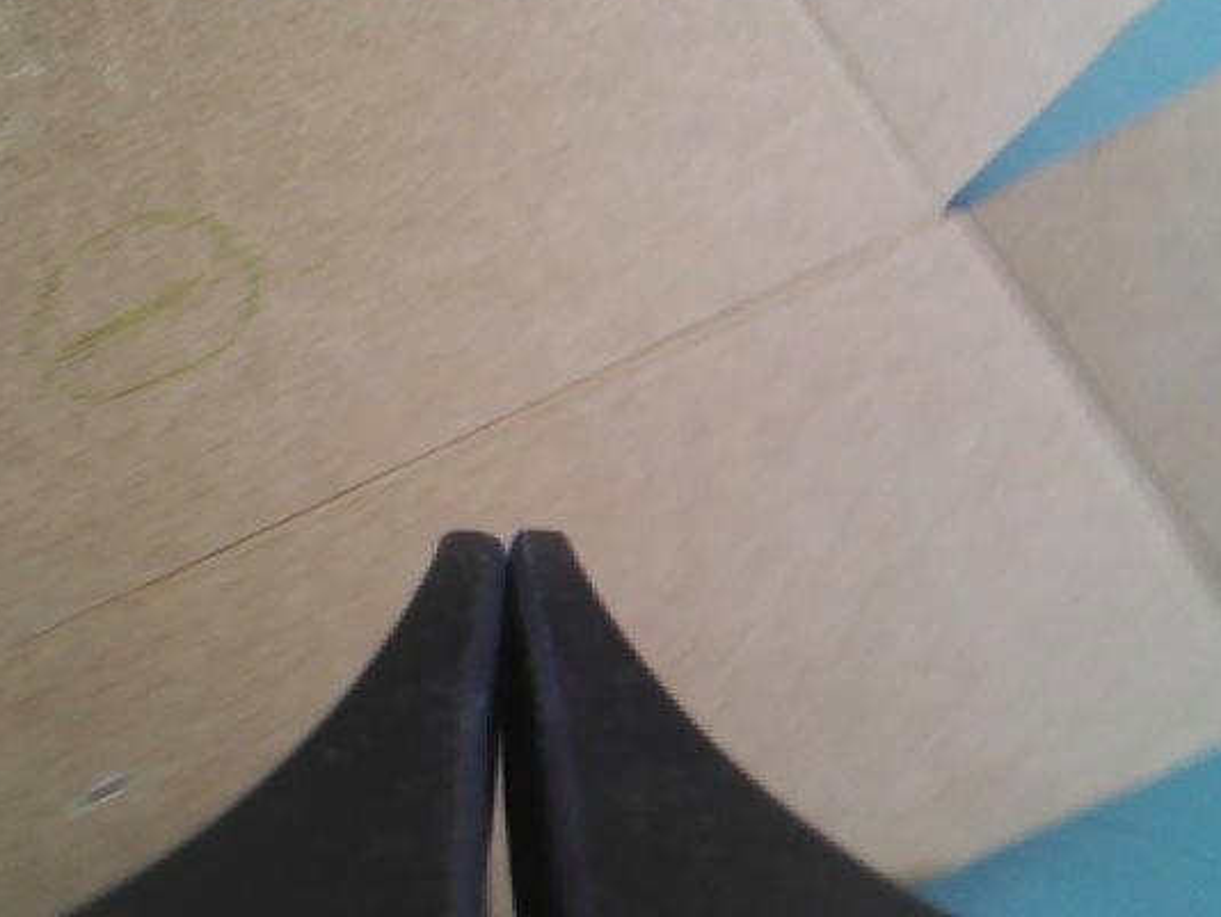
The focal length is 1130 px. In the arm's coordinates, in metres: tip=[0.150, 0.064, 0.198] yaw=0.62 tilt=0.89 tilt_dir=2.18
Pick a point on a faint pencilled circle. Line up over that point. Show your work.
Faint pencilled circle: at (154, 305)
Where the gripper would land: (483, 792)
Gap right in the picture ≈ -0.088 m
Gap up in the picture ≈ 0.117 m
Picture right, in the arm's axes = (cos(yaw), sin(yaw)) = (cos(0.62), sin(0.62)) = (0.814, 0.581)
Picture up, in the arm's axes = (-sin(yaw), cos(yaw)) = (-0.581, 0.814)
Move = gap right × picture right + gap up × picture up = -0.088 × (0.814, 0.581) + 0.117 × (-0.581, 0.814) = (-0.140, 0.044) m
Target = tip + move = (0.150, 0.064) + (-0.140, 0.044) = (0.010, 0.108) m
Length of the move = √((-0.140)² + 0.044²) = 0.147 m
Lined up to begin with (within 0.02 m)? 0.147 ≥ 0.02, so no
